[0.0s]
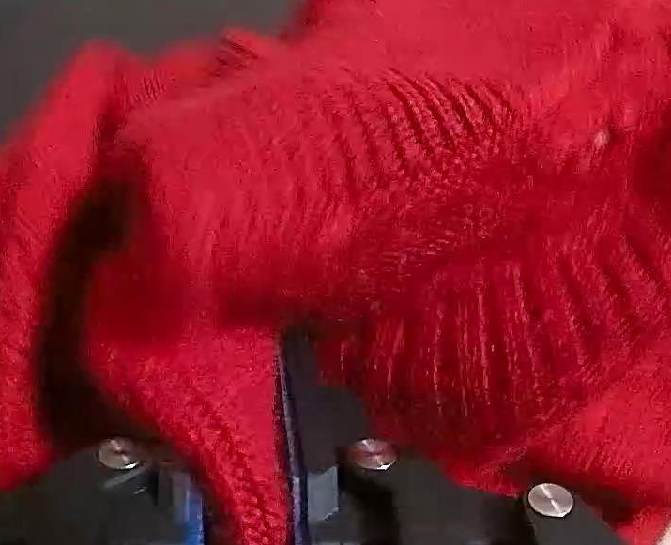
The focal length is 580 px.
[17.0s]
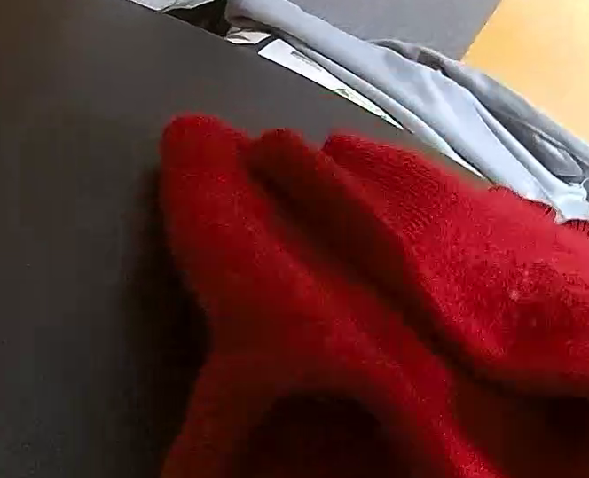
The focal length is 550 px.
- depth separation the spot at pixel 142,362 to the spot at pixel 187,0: 18.5in
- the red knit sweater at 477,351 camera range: 5.5in
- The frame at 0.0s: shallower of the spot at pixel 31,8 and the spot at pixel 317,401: the spot at pixel 317,401
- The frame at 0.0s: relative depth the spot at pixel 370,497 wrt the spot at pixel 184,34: -7.7in
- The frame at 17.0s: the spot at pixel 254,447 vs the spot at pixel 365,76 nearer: the spot at pixel 254,447
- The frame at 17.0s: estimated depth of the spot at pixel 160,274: 7.0in
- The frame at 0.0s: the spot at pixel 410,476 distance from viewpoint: 3.1in
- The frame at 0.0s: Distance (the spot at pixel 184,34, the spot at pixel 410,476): 10.3in
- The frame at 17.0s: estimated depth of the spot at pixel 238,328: 5.5in
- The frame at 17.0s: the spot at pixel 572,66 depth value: 34.4in
